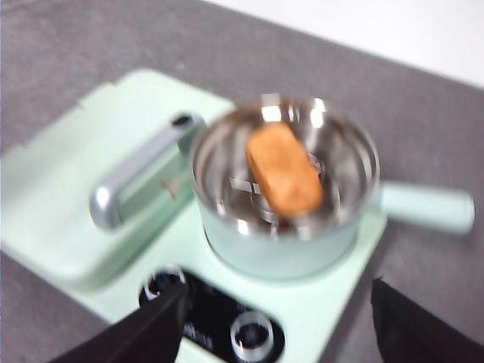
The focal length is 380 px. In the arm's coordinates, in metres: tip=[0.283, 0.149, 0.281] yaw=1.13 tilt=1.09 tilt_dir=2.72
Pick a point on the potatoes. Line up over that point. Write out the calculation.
Potatoes: pixel (284, 168)
Where the gripper would land: below the image
Offset right in the image ≈ 0.001 m
Offset up in the image ≈ 0.173 m
Image right, in the arm's axes = (cos(yaw), sin(yaw)) = (cos(1.13), sin(1.13)) = (0.427, 0.904)
Image up, in the arm's axes = (-sin(yaw), cos(yaw)) = (-0.904, 0.427)
Move = offset right × image right + offset up × image up = 0.001 × (0.427, 0.904) + 0.173 × (-0.904, 0.427) = (-0.156, 0.075) m
New position = tip + move = (0.283, 0.149) + (-0.156, 0.075) = (0.127, 0.224) m
Length of the move = √((-0.156)² + 0.075²) = 0.173 m
Lined up before the move (within 0.02 m)? 0.173 ≥ 0.02, so no
